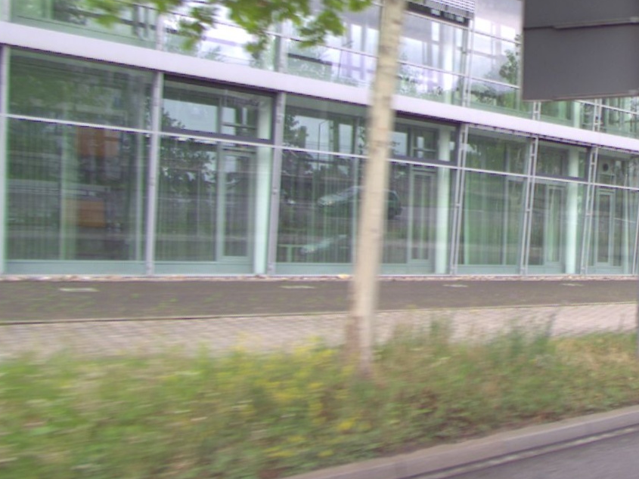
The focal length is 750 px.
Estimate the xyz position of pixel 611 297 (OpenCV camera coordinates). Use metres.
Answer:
(5.84, 1.12, 14.35)

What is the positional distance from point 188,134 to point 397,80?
10379 millimetres

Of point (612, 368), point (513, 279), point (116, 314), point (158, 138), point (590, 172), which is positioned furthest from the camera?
point (590, 172)

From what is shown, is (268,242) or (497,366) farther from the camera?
(268,242)

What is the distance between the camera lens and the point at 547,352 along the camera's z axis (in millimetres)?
7506

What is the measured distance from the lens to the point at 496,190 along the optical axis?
71.6ft

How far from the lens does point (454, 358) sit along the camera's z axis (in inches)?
256

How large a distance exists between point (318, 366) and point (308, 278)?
10.3m

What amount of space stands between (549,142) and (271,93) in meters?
9.66

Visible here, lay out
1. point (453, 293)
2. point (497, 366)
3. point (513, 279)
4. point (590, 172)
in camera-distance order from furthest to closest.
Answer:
point (590, 172) > point (513, 279) > point (453, 293) > point (497, 366)

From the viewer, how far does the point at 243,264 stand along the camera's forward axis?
17.5m

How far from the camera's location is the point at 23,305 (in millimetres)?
10390

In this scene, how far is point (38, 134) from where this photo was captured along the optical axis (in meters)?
14.8

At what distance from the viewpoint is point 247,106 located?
714 inches

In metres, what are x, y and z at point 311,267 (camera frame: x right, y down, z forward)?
(-0.13, 0.67, 18.38)

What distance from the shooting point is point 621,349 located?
27.1 feet

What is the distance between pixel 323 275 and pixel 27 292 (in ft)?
23.2

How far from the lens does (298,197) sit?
1676 inches

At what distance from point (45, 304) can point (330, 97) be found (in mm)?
8684

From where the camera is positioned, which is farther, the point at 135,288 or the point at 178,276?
the point at 178,276

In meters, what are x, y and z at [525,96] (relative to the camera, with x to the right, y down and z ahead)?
(2.53, -1.71, 9.02)

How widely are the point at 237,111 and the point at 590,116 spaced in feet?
35.3
